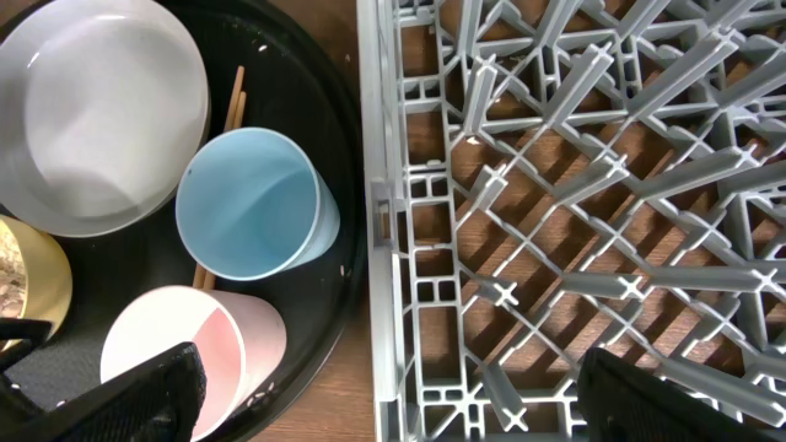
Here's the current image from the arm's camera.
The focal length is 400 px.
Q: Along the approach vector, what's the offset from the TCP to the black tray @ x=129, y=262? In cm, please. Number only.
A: 18.3
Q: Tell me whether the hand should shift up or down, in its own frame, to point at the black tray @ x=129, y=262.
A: down
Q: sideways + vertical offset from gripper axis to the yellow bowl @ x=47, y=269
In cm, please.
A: left by 23.6 and down by 7.2
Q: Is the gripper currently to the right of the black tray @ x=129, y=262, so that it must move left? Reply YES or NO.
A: YES
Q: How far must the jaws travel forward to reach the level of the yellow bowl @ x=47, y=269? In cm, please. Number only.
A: 15.9
